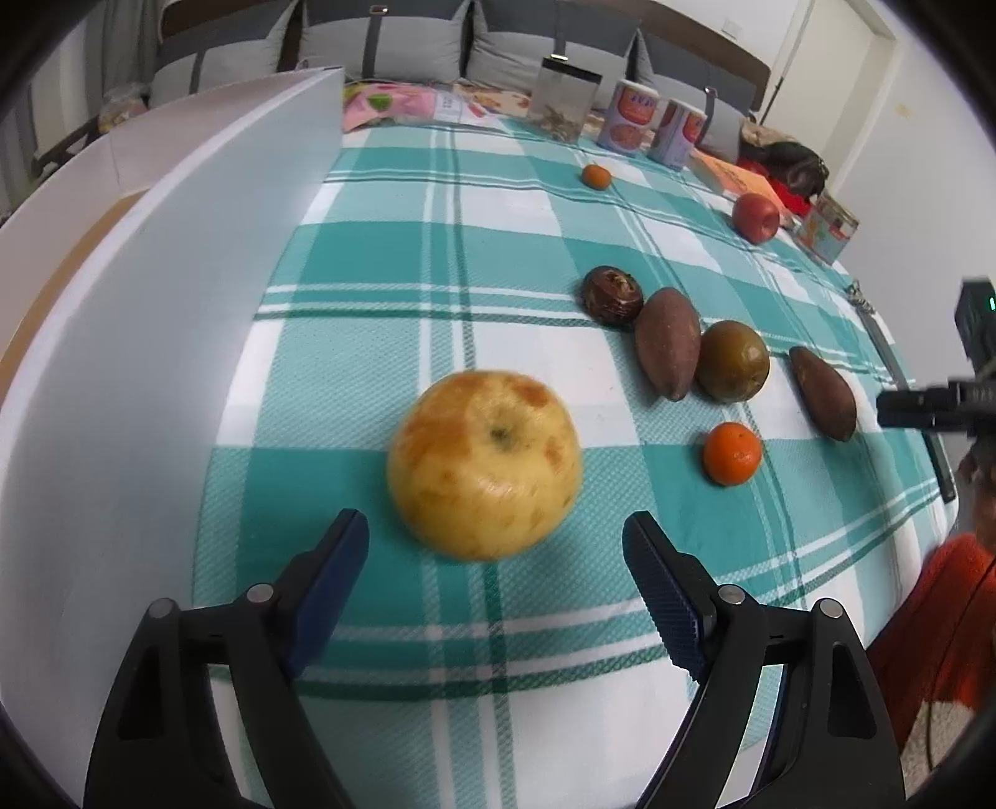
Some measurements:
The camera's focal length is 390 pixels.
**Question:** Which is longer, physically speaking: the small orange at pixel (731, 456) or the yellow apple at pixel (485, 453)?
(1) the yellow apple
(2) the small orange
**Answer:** 1

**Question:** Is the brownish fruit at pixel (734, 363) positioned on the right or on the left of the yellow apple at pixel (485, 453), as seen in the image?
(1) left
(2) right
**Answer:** 2

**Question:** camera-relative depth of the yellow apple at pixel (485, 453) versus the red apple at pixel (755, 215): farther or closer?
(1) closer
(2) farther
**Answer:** 1

